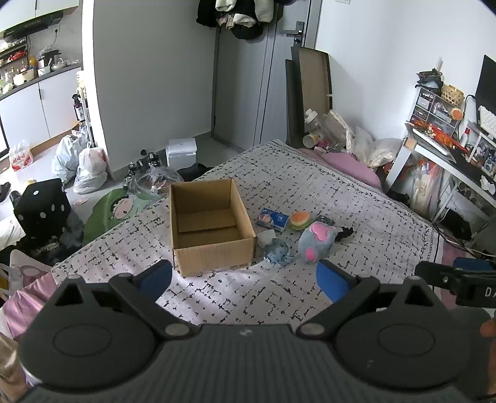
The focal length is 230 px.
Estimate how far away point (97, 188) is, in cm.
127.4
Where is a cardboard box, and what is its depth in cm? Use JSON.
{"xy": [212, 231], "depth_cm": 53.6}
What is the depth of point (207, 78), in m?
1.526
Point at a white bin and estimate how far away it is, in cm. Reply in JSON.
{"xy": [181, 150], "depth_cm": 144.0}
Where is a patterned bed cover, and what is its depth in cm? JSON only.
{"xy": [274, 177], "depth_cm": 72.0}
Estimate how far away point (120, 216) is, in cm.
112.9
